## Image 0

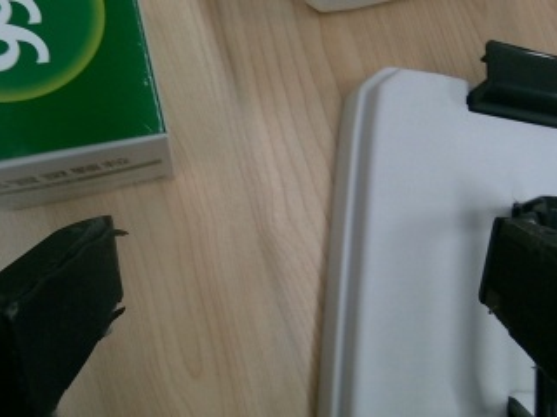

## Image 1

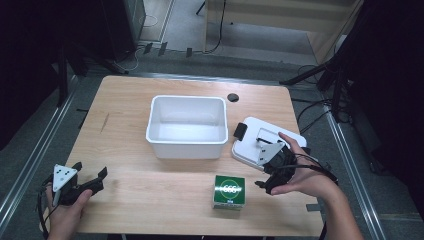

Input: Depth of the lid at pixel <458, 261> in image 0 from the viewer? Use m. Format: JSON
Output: {"answer_m": 0.185}
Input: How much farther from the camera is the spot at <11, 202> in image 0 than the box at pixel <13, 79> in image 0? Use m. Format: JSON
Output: {"answer_m": 0.046}
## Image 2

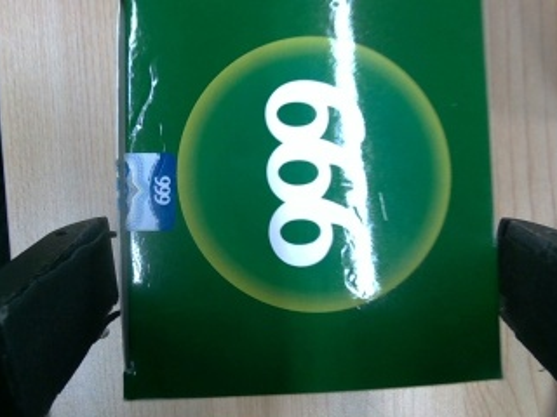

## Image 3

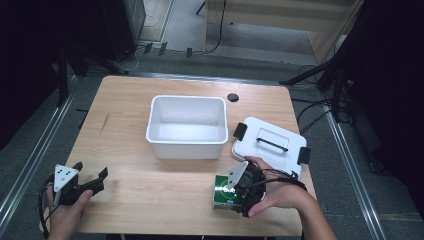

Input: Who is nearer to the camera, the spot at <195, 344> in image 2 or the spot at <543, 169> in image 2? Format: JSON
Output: {"answer": "spot at <195, 344> in image 2"}
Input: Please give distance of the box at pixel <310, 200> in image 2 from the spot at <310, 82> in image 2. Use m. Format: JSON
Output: {"answer_m": 0.023}
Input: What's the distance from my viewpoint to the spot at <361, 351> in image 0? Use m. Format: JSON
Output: {"answer_m": 0.170}
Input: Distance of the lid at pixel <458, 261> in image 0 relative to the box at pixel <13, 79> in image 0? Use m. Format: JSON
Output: {"answer_m": 0.191}
